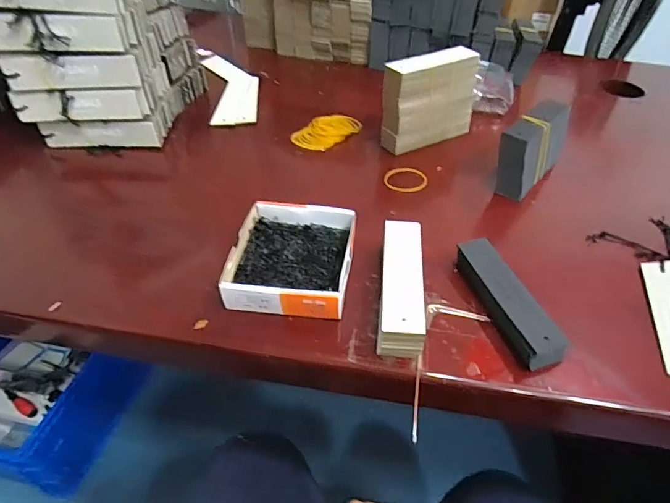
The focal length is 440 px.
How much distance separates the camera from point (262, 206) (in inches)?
16.99

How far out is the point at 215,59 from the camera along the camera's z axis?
74.3 centimetres

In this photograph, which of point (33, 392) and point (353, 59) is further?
point (33, 392)

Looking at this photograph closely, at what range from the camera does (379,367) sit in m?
0.337

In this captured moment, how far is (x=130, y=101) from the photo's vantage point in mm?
511

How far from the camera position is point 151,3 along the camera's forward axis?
557 millimetres

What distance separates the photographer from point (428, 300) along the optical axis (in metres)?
0.380

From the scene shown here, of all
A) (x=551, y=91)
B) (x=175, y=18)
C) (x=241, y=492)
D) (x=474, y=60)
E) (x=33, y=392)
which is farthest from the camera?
(x=551, y=91)

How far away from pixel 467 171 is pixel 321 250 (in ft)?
0.813

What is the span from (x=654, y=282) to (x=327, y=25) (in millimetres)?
621

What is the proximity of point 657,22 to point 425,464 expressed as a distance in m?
1.972

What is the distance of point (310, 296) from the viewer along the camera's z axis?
0.351m

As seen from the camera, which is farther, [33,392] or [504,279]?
[33,392]

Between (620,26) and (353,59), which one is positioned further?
(620,26)

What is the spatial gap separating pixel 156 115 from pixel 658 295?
1.871 feet

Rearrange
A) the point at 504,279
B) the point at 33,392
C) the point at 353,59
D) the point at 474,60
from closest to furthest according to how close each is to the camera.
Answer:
the point at 504,279, the point at 474,60, the point at 353,59, the point at 33,392

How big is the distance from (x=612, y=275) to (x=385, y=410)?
695 millimetres

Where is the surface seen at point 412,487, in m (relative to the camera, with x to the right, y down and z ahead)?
(0.174, 0.519, 0.950)

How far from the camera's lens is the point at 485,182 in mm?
535

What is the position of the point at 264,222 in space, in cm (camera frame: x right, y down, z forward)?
(-6.7, -2.9, 43.5)

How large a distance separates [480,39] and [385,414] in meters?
0.789

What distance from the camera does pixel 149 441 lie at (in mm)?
1140

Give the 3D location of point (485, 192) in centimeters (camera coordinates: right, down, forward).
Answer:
(19.0, -7.4, 53.2)
